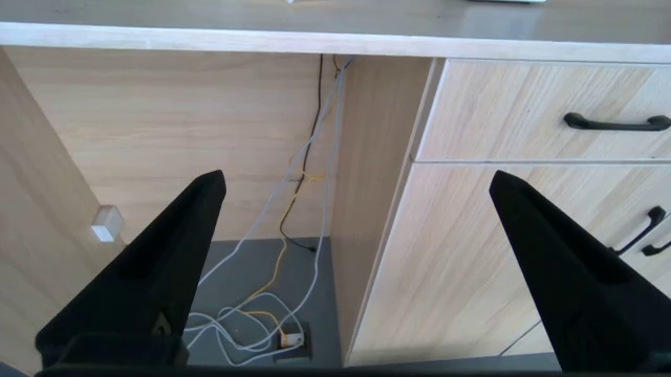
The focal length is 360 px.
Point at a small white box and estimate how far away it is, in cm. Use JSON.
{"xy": [105, 222], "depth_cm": 101.9}
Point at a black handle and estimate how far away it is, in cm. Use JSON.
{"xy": [615, 124], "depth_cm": 37.8}
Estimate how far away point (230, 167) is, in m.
1.014
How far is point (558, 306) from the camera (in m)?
0.097
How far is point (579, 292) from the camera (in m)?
0.088
